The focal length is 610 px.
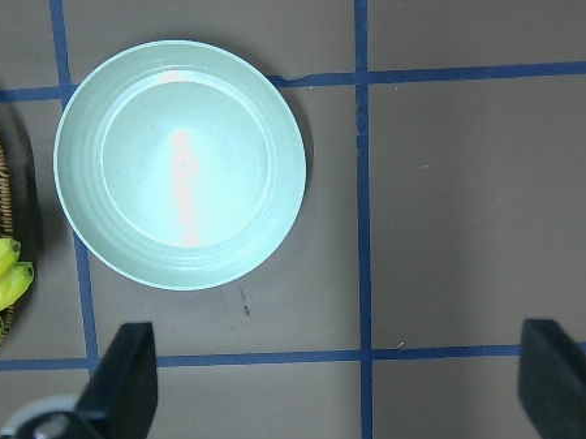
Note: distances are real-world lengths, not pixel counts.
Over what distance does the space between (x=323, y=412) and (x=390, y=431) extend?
0.062m

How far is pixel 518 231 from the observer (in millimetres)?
509

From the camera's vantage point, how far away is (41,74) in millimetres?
483

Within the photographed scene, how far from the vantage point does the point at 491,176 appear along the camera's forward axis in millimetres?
498

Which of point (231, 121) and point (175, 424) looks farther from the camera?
point (175, 424)

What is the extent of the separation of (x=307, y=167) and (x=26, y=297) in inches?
10.50

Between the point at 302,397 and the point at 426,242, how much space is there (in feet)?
0.575

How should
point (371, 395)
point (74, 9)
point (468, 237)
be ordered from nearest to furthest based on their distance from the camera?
1. point (74, 9)
2. point (468, 237)
3. point (371, 395)

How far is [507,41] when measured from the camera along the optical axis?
1.551ft

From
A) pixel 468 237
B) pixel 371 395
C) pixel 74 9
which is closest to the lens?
pixel 74 9

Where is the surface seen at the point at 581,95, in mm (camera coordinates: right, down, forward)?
(231, -99, 482)

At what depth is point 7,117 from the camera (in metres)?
0.492

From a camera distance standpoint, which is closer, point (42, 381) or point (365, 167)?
point (365, 167)

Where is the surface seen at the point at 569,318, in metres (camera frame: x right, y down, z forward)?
(0.237, 0.085, 0.527)

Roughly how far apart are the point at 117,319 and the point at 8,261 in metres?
0.126

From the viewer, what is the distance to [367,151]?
0.495 meters

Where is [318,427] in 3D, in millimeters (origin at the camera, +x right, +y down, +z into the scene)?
(23, 185, 553)

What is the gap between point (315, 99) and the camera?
485 mm

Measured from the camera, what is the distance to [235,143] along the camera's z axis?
19.20 inches

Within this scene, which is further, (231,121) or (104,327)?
(104,327)

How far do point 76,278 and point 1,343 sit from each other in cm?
9.2

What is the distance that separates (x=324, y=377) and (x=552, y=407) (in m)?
0.425

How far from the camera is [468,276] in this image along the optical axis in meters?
0.519
